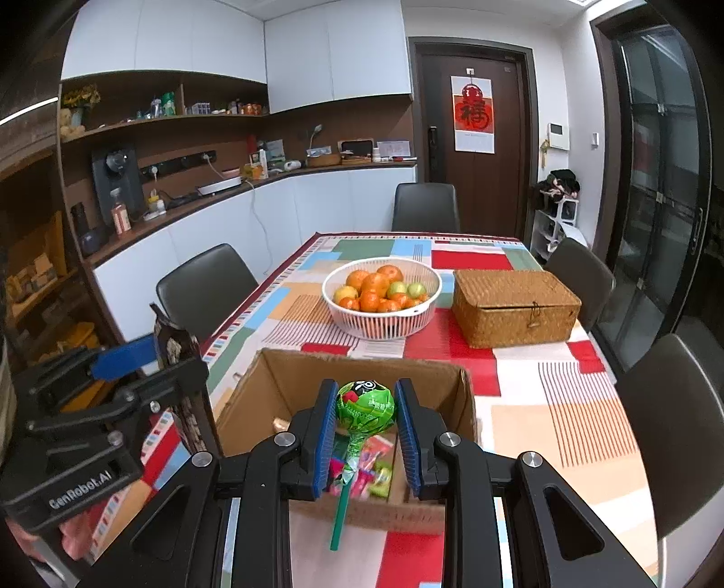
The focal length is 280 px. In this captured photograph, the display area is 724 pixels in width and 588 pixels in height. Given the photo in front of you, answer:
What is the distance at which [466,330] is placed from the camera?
0.511 meters

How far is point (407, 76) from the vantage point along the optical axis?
1.269 metres

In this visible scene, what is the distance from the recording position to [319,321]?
24.01 inches

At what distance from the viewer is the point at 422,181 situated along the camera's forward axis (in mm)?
1895

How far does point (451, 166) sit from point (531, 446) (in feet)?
7.171

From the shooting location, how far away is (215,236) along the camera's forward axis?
45.54 inches

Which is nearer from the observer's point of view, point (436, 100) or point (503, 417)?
point (503, 417)

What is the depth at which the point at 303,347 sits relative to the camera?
1.765 feet

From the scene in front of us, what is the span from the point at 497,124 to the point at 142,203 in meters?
2.447

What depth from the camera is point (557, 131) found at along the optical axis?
1.402m

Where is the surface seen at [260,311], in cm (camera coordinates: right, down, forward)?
(-26.1, -0.1, 65.7)

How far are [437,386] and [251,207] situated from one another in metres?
1.489

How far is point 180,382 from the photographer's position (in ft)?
0.358

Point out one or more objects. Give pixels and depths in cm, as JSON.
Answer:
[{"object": "green-wrapped lollipop", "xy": [365, 407], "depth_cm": 9.6}, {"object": "patchwork tablecloth", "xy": [566, 407], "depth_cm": 34.7}, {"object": "closed wicker box", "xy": [516, 301], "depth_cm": 45.2}]

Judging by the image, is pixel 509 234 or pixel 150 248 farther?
pixel 509 234

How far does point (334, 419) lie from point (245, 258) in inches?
58.94

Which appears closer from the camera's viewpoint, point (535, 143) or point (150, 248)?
point (150, 248)

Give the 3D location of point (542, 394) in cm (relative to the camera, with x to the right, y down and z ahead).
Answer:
(29.2, 13.7, 38.1)
